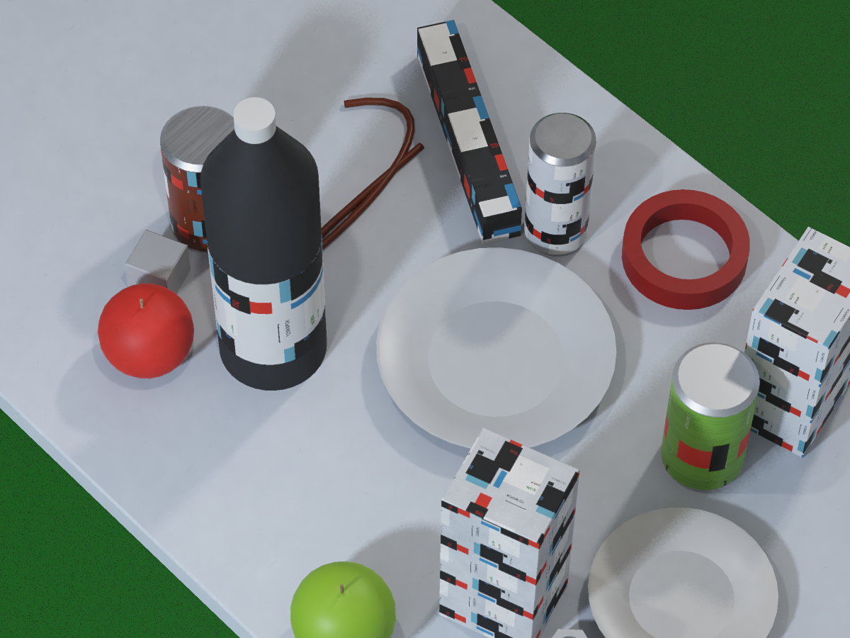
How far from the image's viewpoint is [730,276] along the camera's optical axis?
221.3cm

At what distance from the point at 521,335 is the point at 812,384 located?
0.263 m

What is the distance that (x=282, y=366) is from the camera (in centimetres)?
215.1

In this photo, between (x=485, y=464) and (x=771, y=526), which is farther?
(x=771, y=526)

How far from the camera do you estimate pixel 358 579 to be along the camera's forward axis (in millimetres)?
2009

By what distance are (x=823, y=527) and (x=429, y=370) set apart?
338 millimetres

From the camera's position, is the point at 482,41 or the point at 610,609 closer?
the point at 610,609

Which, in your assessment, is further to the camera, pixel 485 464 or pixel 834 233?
pixel 834 233

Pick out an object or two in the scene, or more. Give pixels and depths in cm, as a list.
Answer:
- can (559, 183): 216.1 cm

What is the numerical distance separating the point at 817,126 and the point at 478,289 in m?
1.294

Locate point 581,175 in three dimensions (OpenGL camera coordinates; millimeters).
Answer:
(125, 115, -2160)

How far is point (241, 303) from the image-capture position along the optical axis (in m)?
2.077

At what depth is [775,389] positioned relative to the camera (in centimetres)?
209.4

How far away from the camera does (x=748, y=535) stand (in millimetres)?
2093

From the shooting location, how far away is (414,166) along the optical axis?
7.548 ft

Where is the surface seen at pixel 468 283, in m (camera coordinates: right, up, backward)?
(0.036, 0.029, -2.224)

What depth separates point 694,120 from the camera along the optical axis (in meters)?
3.421

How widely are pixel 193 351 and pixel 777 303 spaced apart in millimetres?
485
